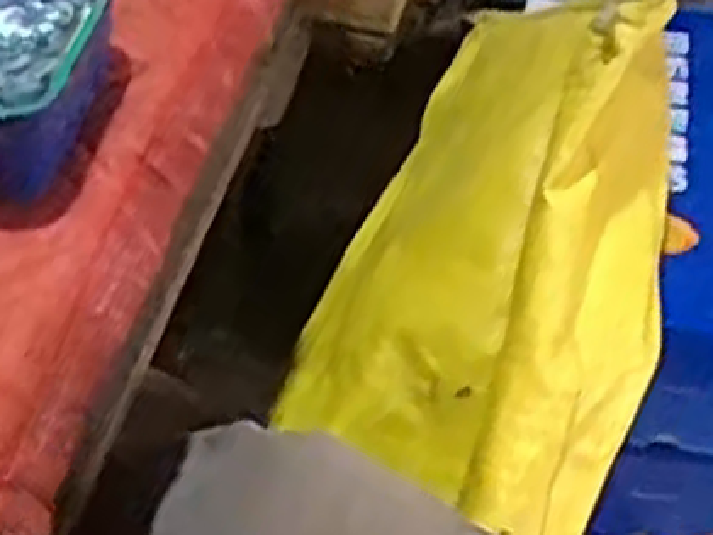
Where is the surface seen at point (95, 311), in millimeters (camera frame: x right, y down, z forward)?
(-118, 20, 592)

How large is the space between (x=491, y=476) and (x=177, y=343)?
419 millimetres

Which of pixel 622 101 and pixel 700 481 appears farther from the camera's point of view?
pixel 700 481

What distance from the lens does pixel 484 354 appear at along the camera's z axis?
2.963 feet

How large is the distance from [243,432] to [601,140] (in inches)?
11.82

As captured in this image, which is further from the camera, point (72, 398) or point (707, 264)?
point (707, 264)

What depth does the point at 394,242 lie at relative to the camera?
1.010 meters

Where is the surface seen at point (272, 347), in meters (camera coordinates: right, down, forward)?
(-0.077, 0.073, 1.204)

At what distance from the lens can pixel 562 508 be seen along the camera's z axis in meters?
0.866

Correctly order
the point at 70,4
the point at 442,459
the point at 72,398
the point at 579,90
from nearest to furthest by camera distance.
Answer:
the point at 72,398 → the point at 70,4 → the point at 579,90 → the point at 442,459

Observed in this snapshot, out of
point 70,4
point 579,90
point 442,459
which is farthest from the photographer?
point 442,459

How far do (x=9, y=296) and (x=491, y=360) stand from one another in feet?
1.384

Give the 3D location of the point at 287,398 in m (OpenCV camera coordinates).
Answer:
(-0.054, 0.102, 1.030)

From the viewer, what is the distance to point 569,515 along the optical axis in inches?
34.20

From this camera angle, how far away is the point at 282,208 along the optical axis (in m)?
1.132

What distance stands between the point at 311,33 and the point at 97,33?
15.23 inches

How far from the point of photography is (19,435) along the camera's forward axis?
53.6 cm

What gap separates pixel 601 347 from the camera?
857mm

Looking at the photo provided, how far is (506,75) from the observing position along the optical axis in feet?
3.250

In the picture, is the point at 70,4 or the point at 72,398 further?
the point at 70,4

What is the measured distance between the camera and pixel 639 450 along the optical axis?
100.1cm

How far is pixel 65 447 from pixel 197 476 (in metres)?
0.142

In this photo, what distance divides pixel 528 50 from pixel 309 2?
162 mm
